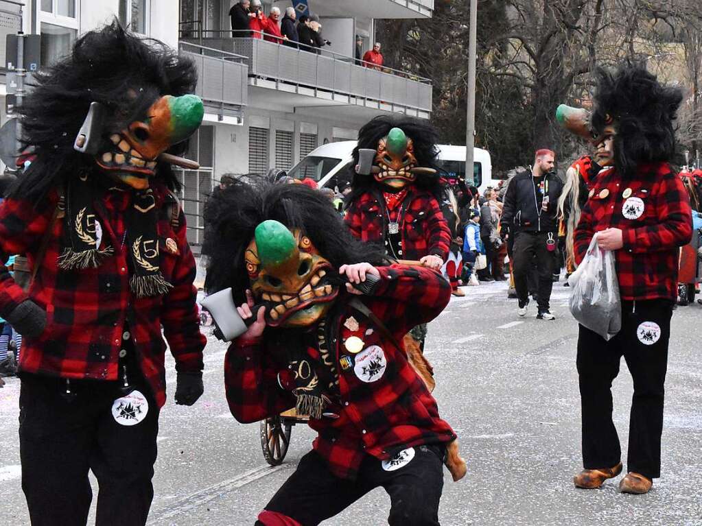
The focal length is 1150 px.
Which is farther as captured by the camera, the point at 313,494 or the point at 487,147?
the point at 487,147

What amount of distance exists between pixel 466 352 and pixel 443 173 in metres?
3.51

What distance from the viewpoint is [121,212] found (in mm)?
3824

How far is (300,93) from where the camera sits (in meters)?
25.9

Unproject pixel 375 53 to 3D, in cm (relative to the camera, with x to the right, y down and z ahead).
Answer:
(65, -565, 3111)

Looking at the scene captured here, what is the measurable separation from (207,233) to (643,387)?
277cm

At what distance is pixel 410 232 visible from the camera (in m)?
7.12

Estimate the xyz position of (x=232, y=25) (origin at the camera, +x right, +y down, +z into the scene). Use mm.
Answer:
(-2502, -5033, 24422)

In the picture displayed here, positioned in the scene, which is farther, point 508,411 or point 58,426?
point 508,411

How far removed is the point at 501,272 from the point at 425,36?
20500 mm

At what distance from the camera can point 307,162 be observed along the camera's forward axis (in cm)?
2464

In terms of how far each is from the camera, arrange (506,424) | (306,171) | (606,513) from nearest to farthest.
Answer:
(606,513) → (506,424) → (306,171)

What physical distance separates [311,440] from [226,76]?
16.9 m

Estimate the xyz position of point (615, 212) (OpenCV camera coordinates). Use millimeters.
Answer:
(1309, -251, 5691)

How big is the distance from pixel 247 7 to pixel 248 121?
3.29m

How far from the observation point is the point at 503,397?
8.39 m

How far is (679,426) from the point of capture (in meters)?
7.45

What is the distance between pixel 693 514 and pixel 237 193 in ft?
9.73

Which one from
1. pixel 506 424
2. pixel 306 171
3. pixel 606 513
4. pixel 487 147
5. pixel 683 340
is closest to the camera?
pixel 606 513

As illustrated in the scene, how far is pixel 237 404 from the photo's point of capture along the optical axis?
3.70m

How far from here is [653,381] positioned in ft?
18.5

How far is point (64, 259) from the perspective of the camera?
12.1ft

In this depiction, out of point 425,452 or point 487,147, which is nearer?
point 425,452
